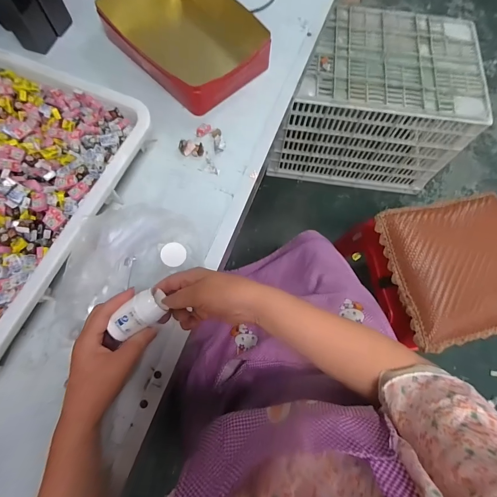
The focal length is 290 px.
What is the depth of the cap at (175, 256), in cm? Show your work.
Opposite edges: (159, 254), (187, 254)
Actual size ≈ 4.1 cm
Size in the image = 187 - 159 = 28 px
Distance = focal length × actual size / size in the image = 290 × 4.1 / 28 = 42.5 cm
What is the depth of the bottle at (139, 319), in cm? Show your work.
Opposite edges: (104, 335), (165, 296)
Actual size ≈ 8.5 cm
Size in the image = √((165 - 104)² + (335 - 296)²) = 72 px
Distance = focal length × actual size / size in the image = 290 × 8.5 / 72 = 34.2 cm
